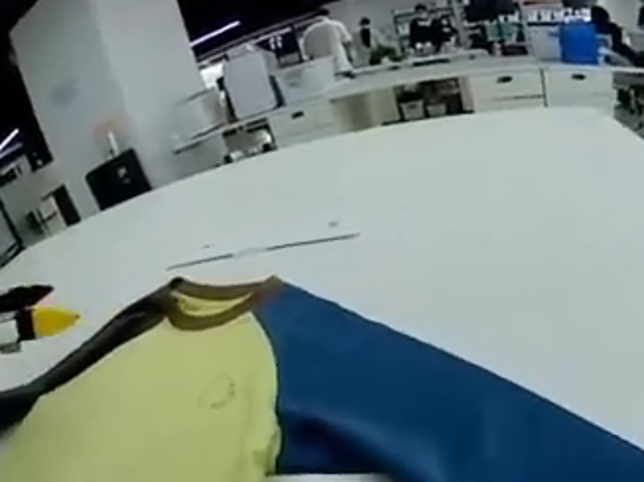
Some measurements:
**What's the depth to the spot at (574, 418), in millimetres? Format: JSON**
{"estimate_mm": 177}

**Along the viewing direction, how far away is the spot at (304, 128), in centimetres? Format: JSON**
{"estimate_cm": 229.6}

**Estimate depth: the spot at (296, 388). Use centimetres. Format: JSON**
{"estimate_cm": 26.5}

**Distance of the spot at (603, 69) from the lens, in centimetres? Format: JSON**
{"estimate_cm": 169.2}

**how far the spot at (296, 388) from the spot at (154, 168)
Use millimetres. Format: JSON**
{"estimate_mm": 2583}

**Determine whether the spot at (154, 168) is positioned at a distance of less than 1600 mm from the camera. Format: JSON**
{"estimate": false}

